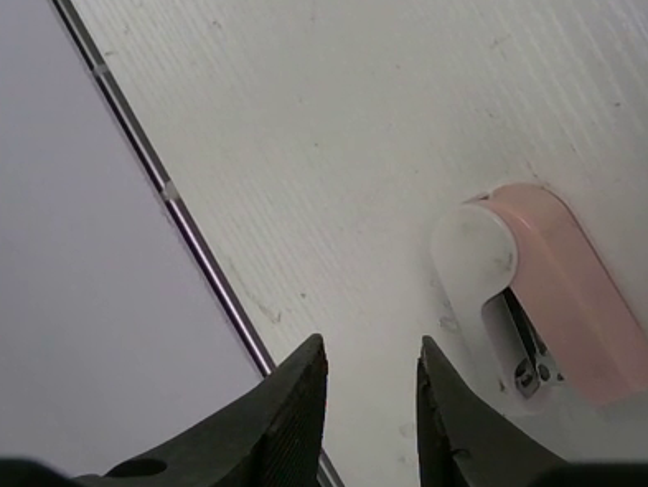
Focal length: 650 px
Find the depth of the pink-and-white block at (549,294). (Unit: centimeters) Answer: Close to 15.9 cm.
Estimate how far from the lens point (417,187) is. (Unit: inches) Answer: Approximately 8.1 in.
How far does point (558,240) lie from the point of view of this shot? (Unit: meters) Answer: Roughly 0.161 m from the viewpoint.
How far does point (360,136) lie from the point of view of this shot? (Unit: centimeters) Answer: The camera is 21.6 cm from point (360,136).
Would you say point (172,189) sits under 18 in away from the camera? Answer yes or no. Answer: Yes
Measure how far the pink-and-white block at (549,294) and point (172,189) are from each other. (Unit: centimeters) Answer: About 19.2 cm, straight-line.
